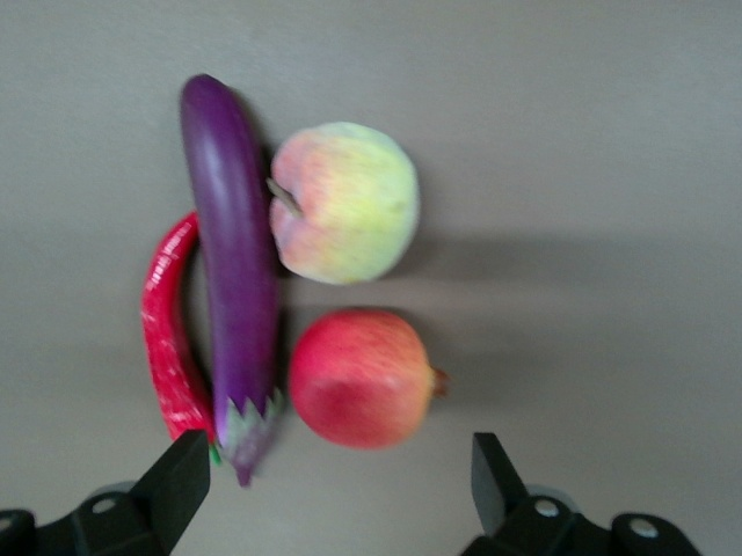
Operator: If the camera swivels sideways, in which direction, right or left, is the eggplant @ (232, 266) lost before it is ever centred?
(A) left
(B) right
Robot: (B)
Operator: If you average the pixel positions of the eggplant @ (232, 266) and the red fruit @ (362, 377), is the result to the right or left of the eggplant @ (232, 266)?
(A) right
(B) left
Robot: (A)
